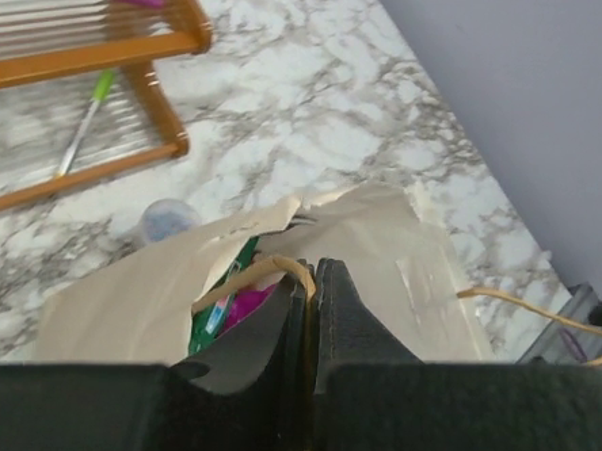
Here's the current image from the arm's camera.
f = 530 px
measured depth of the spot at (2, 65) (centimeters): 39
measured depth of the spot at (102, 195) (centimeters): 55
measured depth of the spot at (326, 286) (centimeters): 12
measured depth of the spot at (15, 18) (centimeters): 42
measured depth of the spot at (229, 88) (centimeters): 68
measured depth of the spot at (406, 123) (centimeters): 82
